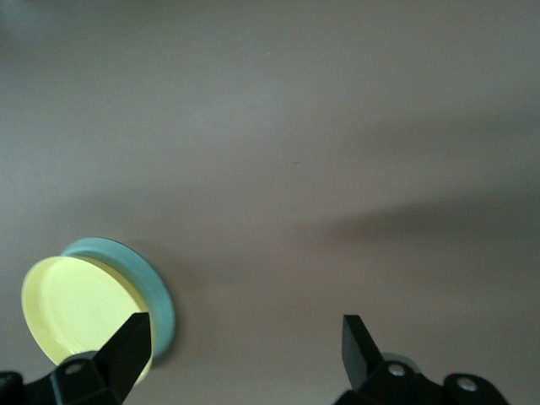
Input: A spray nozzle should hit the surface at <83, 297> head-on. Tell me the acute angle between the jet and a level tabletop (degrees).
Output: 89
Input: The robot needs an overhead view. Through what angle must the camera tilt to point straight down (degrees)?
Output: 22
